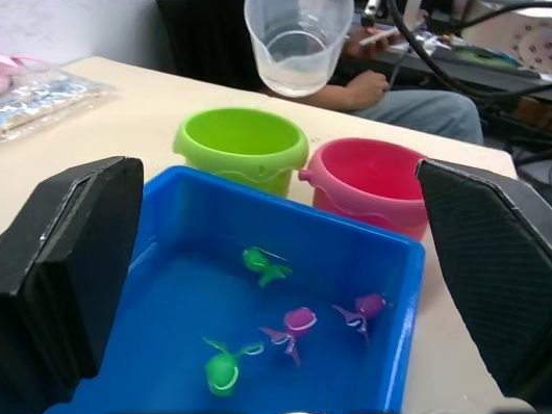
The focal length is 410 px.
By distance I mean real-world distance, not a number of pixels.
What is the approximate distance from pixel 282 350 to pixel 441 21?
300mm

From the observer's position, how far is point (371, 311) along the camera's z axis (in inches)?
11.29

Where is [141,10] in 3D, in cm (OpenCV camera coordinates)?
(-30.5, -44.4, 89.5)

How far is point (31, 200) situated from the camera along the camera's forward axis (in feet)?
0.219

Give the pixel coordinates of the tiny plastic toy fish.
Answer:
[302, 319]

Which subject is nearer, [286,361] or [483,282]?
[483,282]

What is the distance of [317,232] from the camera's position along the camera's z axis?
0.292 metres

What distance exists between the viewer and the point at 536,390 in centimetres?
6.6

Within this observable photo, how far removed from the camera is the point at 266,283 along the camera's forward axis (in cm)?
31.8

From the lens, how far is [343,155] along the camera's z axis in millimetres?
371

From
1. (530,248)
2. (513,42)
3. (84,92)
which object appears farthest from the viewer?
(84,92)

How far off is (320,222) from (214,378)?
122mm

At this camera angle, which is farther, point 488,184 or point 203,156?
point 203,156

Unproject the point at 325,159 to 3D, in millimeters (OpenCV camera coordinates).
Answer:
(42, -41, 356)

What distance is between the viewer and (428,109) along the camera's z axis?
0.955 metres

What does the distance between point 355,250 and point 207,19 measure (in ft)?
2.675

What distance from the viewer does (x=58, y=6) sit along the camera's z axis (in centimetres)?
71.8

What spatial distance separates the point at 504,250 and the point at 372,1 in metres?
0.330
